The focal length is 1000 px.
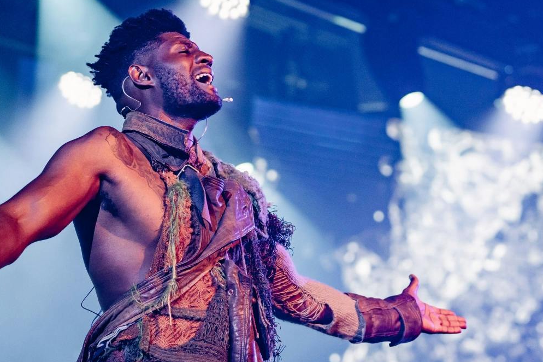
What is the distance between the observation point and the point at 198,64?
285cm

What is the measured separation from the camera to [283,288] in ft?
9.61

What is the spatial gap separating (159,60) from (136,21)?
0.18 metres

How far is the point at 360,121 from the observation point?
10546mm

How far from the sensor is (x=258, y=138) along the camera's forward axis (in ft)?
32.9

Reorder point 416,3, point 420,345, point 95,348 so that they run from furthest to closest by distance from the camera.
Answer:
1. point 420,345
2. point 416,3
3. point 95,348

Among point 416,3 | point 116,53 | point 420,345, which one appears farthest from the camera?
point 420,345

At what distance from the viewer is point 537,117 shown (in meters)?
10.9

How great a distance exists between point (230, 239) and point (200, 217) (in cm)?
11

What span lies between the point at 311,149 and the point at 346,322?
7.54 metres

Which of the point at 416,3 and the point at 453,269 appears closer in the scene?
the point at 416,3

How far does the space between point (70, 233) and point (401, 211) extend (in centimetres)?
366

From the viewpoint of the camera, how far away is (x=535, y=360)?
1144 cm

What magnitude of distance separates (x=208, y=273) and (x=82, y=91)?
6713mm

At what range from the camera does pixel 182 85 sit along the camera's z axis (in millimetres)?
2802

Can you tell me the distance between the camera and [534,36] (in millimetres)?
10430

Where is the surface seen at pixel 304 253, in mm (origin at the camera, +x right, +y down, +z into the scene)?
(337, 755, 10556)

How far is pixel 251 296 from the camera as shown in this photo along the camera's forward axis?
2646 millimetres

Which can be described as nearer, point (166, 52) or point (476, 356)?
point (166, 52)

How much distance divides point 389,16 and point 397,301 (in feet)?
21.2

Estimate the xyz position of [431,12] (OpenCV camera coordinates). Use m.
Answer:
(1.48, -1.56, 9.28)

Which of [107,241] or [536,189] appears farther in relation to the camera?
[536,189]

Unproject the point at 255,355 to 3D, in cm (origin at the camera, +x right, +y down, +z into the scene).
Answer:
(-4, 45, 261)
